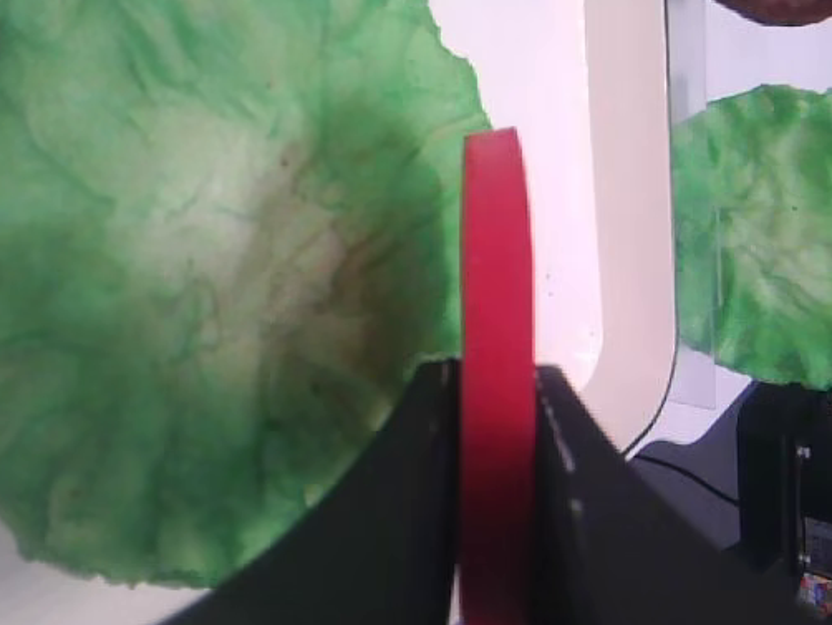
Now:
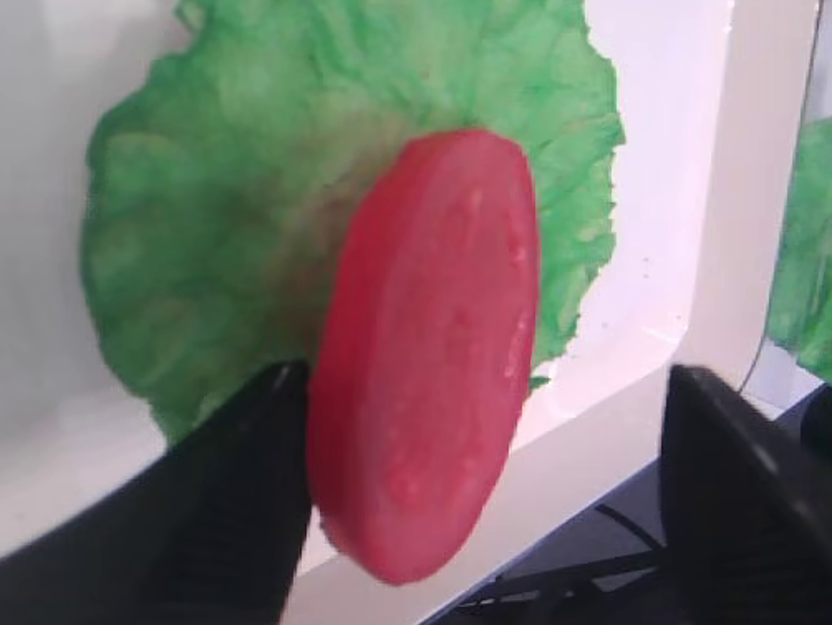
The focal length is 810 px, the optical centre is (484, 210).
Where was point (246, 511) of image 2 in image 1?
on the gripper
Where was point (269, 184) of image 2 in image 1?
[103, 217]
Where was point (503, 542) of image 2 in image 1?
hidden
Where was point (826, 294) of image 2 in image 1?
[728, 287]
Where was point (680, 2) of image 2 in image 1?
[532, 12]
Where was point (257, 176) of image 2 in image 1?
[87, 208]
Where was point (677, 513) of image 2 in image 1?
on the gripper
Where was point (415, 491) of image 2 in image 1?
hidden
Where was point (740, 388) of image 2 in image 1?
[665, 394]
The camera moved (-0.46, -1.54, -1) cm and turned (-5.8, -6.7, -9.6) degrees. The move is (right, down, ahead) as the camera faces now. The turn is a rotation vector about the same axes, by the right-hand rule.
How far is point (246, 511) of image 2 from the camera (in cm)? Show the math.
Match in image 1: it moves with the camera, so can't triangulate
Depth ≈ 9.0 cm
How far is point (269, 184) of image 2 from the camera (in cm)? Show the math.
Match in image 1: (103, 217)
Lens distortion: small
Corrected for the turn = (103, 217) rotated by (5.8, 6.7, 9.6) degrees = (221, 83)
Disparity in y = 83 - 184 = -101 px
Pixels from centre = 83 - 210 = -127 px
Depth = (focal length × move down - pixels from centre × move ahead) / disparity = (810 × (-1.54) - (-127) × (-1)) / (-101) = (-1247.4 - 127) / (-101) = -1374.4 / (-101) = 13.6 cm
